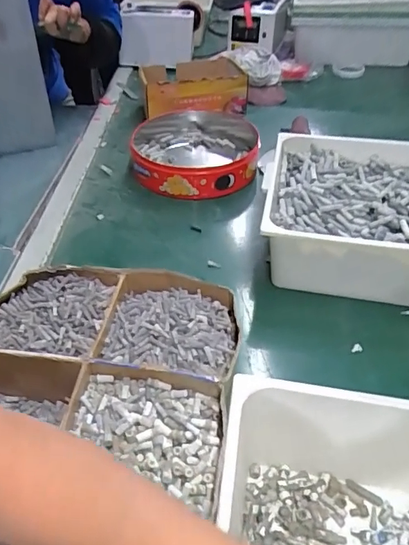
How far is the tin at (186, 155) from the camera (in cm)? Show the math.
Opposite edges: (130, 155), (258, 155)
Actual size ≈ 26.3 cm
Size in pixels = 258 - 130 = 128 px
Focal length ≈ 460 px
Distance = focal length * actual size / size in pixels = 460 * 26.3 / 128 = 94.5 cm
